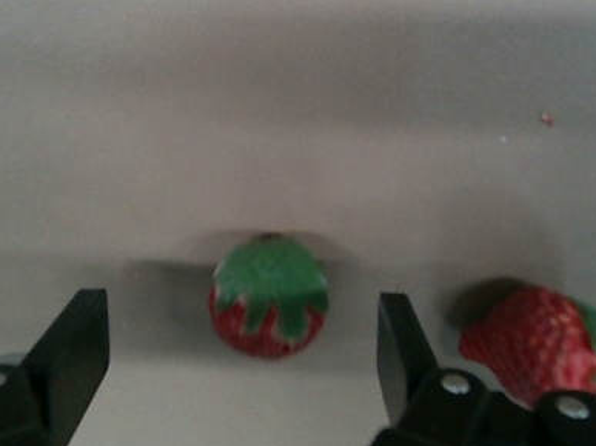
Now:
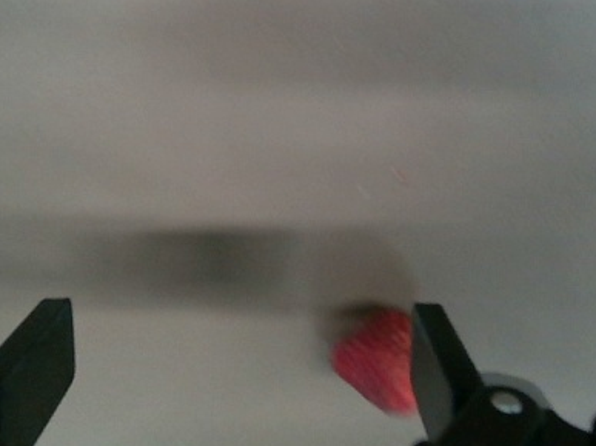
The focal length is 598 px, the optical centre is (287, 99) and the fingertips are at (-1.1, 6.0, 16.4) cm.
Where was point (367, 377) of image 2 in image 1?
[511, 360]
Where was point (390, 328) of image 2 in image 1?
[545, 309]
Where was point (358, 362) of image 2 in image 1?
[500, 347]
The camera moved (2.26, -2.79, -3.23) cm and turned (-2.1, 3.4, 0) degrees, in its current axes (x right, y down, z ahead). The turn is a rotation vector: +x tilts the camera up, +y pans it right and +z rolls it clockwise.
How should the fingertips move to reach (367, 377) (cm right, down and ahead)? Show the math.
In image 1: (511, 360)
Lens distortion: small
Without the rotation = (511, 360) rotated by (2.1, -3.4, 0) degrees = (468, 329)
Shift in x = 468 - 367 = 101 px
Pixels from centre = 468 - 287 = 181 px
Depth = (focal length × move right - pixels from centre × move ahead) / shift = (598 × 2.26 - 181 × (-3.23)) / 101 = (1351.48 - (-584.63)) / 101 = 1936.11 / 101 = 19.2 cm
Right of the camera = (x - centre x) × depth / focal length = (367 - 287) × 19.2 / 598 = 2.6 cm
Down from the camera = (y - centre y) × depth / focal length = (377 - 99) × 19.2 / 598 = 8.9 cm
Offset = (right, down, depth) - fingertips = (2.6, 8.9, 19.2) - (-1.1, 6.0, 16.4) = (3.7, 2.9, 2.8) cm
Between the fingers? no
